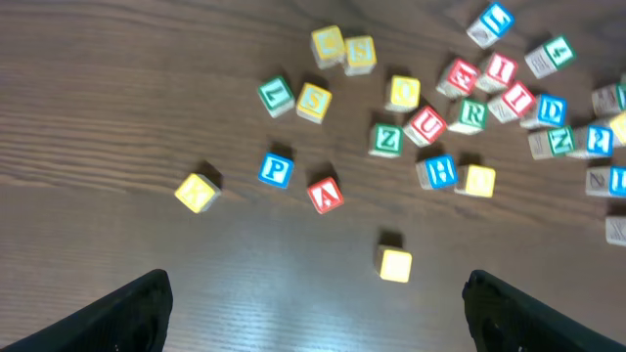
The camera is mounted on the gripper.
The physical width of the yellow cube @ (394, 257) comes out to 3.4 cm.
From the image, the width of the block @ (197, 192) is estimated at 3.6 cm.
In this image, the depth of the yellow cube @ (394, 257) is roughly 33.6 cm.
